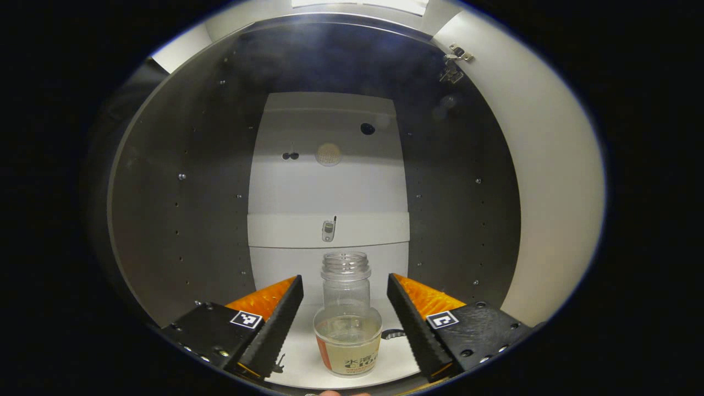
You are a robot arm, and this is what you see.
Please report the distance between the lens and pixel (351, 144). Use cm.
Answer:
35.7 centimetres.
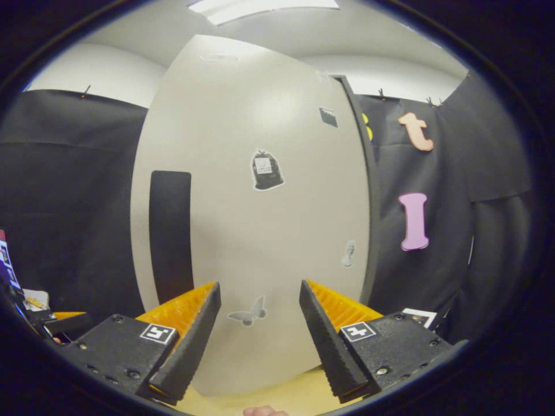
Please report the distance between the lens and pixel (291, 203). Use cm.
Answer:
21.4 centimetres.
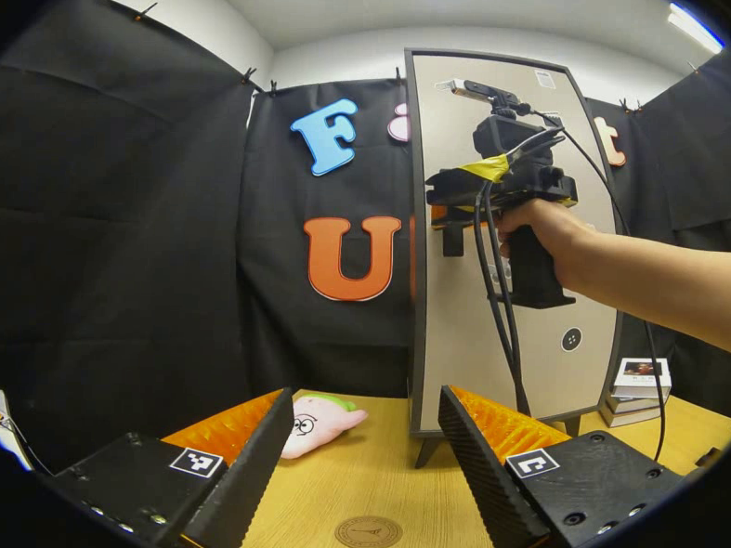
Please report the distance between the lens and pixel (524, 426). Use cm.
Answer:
9.6 centimetres.
